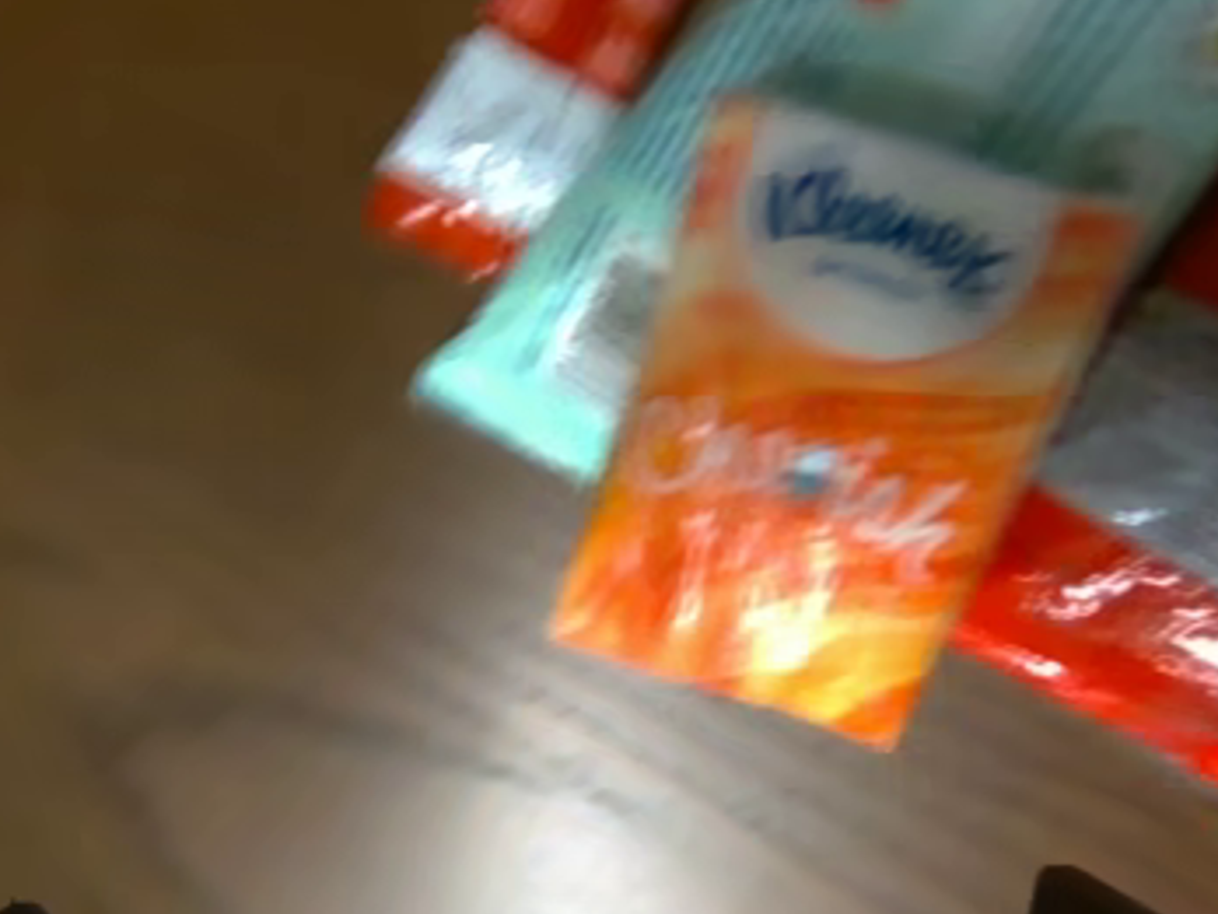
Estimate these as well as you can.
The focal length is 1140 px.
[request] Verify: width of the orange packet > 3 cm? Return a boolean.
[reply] True
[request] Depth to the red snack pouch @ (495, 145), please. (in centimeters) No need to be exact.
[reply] Roughly 18 cm
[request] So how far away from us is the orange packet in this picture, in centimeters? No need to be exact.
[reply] Roughly 13 cm
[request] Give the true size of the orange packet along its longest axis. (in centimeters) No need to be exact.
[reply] Roughly 7 cm
